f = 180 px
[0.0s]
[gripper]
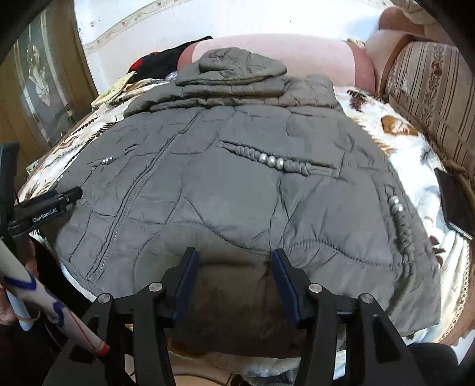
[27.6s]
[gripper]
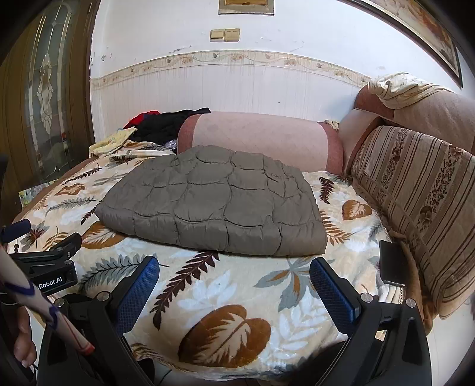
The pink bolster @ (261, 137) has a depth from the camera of 74.8 cm.
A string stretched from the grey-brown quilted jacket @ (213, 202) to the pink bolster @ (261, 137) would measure 51.2 cm.
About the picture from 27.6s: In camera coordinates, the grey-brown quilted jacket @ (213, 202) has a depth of 35.6 cm.
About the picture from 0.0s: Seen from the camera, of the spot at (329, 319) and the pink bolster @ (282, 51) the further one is the pink bolster @ (282, 51).
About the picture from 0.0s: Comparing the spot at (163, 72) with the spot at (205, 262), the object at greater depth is the spot at (163, 72).
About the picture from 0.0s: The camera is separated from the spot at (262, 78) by 28.2 cm.
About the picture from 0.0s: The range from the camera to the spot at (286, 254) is 10.3 cm.
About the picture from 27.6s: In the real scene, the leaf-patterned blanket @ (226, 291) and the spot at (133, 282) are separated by 23.5 cm, point to point.
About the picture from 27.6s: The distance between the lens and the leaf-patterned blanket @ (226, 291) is 28.5 cm.
